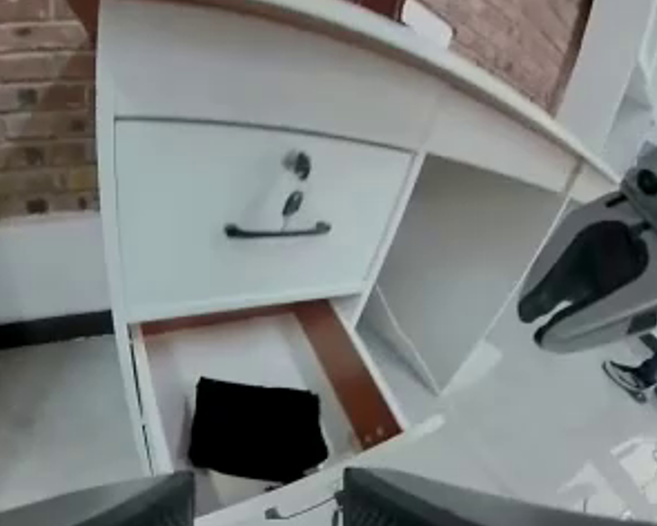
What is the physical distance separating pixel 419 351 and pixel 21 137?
47.02 inches

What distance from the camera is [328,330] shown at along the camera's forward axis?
524 millimetres

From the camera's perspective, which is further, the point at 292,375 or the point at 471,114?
the point at 292,375

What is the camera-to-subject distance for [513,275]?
82.1 centimetres

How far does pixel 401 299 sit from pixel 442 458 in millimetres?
493

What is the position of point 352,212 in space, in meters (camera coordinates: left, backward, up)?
(-0.028, -0.381, 0.056)

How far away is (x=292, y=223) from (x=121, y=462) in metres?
0.630

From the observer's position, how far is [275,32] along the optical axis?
0.232 m

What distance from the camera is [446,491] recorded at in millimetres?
68

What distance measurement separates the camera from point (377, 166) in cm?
36.3

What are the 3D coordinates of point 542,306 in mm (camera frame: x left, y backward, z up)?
(-142, -207, -25)

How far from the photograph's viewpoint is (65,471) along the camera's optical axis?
1.555ft

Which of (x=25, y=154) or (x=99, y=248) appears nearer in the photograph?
(x=25, y=154)

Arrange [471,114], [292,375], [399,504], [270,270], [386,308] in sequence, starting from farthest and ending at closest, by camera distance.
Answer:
[386,308], [292,375], [471,114], [270,270], [399,504]

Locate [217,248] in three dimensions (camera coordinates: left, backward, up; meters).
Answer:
(0.106, -0.309, 0.015)

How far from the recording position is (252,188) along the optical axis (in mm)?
297

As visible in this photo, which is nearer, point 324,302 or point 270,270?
point 270,270

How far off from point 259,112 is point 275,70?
0.036m

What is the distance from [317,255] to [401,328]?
2.560 ft

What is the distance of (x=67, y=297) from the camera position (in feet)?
2.281

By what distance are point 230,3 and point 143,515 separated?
0.880 feet

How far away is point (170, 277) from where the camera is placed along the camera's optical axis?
297 millimetres

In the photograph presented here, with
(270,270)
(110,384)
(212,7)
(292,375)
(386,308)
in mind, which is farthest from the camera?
(386,308)
